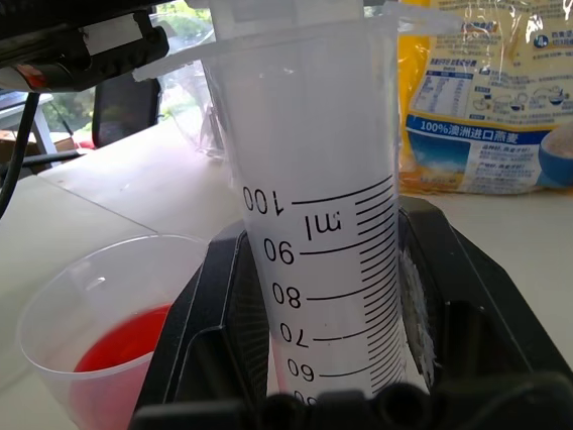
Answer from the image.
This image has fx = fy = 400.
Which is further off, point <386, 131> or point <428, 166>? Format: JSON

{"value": "point <428, 166>"}

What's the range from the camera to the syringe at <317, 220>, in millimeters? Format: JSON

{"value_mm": 72}

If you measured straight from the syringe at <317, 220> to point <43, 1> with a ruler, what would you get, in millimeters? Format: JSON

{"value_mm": 68}

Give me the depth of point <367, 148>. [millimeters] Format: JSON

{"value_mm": 70}

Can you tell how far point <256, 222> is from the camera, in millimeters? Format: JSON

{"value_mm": 78}

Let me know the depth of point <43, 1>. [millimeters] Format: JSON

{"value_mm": 75}

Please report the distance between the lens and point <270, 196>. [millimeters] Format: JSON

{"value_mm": 73}

